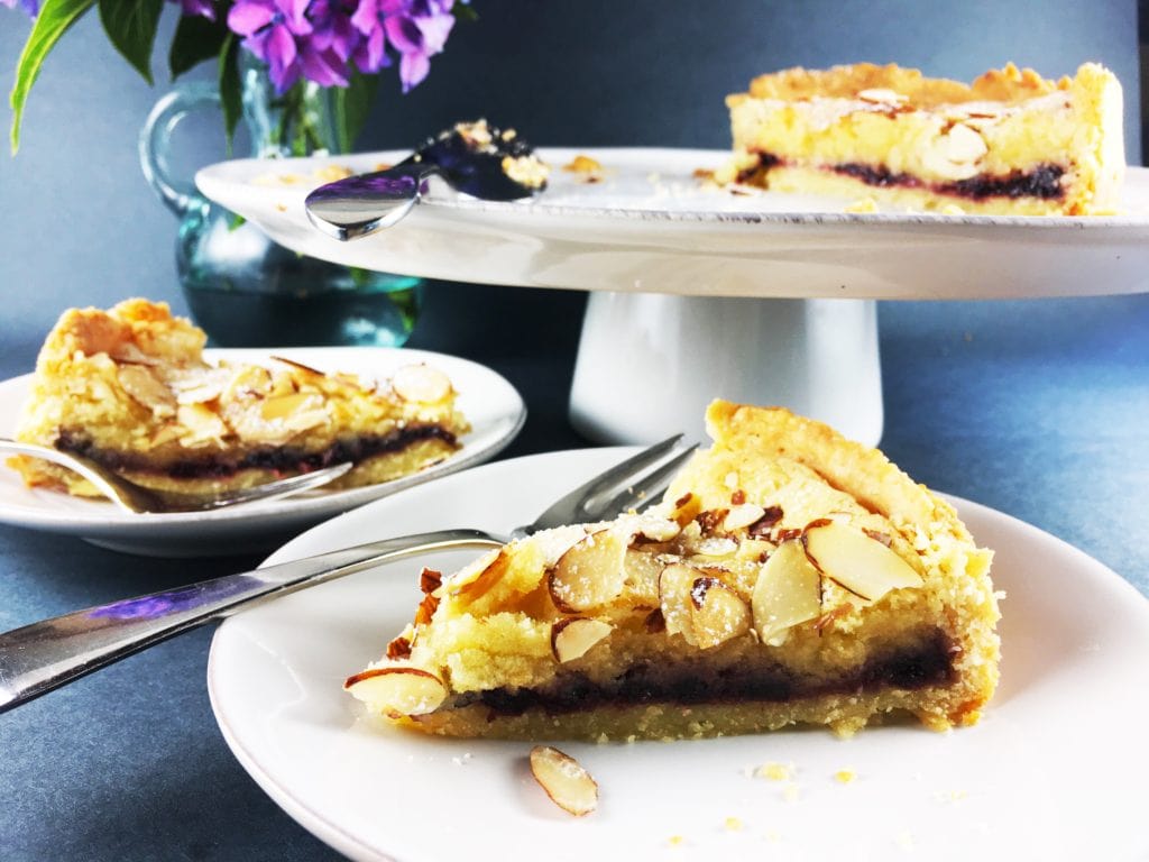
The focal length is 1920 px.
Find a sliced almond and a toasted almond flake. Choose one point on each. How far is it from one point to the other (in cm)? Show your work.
Sliced almond: at (857, 560), depth ≈ 36.6 cm
Toasted almond flake: at (397, 689), depth ≈ 34.8 cm
Offset across the image ≈ 8.9 cm
Depth offset = 36.6 − 34.8 = 1.8 cm
Straight-line distance = √(offset across the image² + depth offset²) = √(8.9² + 1.8²) = 9.1 cm
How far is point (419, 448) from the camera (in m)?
0.52
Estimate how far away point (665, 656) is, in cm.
36.8
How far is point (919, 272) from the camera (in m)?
0.41
